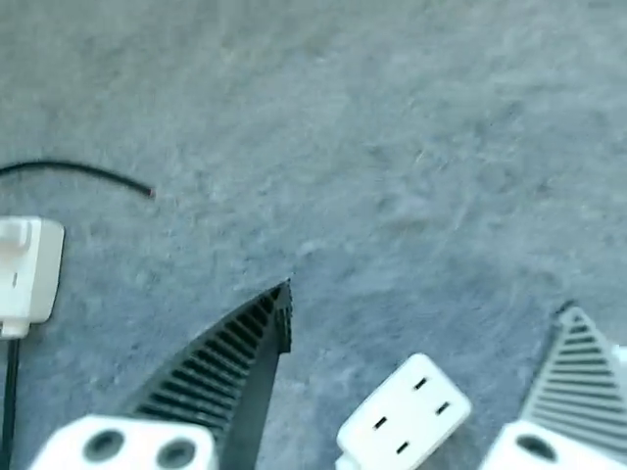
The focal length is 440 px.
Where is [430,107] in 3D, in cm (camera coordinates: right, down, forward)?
(6.5, -7.2, 24.5)

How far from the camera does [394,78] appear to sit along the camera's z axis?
0.255 m

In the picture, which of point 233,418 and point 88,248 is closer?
point 233,418

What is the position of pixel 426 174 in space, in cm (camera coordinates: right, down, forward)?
(6.0, -3.3, 23.2)

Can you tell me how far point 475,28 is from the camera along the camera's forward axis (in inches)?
10.08

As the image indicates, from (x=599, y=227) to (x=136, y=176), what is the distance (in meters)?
0.249

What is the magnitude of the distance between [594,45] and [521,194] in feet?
0.327

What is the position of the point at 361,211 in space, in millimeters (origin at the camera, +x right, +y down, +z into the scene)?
(26, -13, 231)

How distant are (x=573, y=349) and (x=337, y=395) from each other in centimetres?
12.6

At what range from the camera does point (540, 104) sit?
0.772 ft

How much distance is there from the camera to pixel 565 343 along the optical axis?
9.7 centimetres

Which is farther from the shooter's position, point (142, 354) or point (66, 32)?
point (66, 32)

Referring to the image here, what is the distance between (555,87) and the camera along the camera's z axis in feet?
0.778

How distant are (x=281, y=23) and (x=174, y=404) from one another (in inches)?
10.09

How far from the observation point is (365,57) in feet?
0.862

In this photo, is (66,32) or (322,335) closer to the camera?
(322,335)

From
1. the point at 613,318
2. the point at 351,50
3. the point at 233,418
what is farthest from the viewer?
the point at 351,50

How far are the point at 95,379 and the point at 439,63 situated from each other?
0.254 metres

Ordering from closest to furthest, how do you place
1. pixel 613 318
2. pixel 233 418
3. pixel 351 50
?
pixel 233 418
pixel 613 318
pixel 351 50

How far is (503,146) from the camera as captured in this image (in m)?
0.231

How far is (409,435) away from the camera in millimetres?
176

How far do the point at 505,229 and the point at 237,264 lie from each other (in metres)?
0.136

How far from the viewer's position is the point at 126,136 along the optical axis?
27.4cm
